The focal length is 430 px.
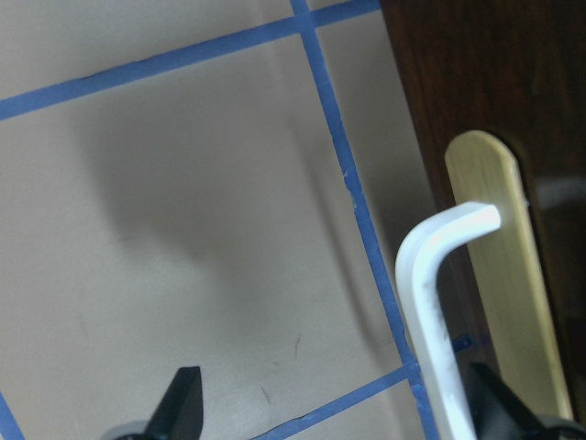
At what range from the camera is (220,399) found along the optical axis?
0.271 metres

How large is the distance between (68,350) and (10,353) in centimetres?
3.0

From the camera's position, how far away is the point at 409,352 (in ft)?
0.978

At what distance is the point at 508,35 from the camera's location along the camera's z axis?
121 mm

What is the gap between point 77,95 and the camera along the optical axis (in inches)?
9.16

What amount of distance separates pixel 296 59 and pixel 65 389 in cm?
23.9

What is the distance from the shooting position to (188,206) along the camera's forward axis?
25.3 cm

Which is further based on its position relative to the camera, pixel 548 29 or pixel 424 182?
pixel 424 182

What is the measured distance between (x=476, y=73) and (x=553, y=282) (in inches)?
2.76

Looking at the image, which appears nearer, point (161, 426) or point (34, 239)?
point (161, 426)

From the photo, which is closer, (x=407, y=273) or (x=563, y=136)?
(x=563, y=136)

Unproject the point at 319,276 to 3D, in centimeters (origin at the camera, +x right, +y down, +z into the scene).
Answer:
(1.7, 3.7, 27.7)

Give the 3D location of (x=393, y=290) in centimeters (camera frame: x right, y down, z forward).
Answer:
(6.9, 4.8, 29.0)

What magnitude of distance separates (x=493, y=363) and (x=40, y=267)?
23.5cm

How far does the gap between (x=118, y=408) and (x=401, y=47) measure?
250 millimetres

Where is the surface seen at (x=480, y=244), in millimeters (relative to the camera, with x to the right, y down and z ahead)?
(70, 9, 159)

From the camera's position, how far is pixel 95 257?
0.801 feet

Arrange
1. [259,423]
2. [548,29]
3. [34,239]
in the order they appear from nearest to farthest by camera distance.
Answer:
[548,29]
[34,239]
[259,423]

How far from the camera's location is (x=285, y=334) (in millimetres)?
276

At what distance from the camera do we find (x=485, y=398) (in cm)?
12.6

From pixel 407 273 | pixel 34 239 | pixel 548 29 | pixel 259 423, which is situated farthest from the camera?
pixel 259 423

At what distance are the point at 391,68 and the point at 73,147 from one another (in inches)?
7.71

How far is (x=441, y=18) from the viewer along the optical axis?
0.464ft
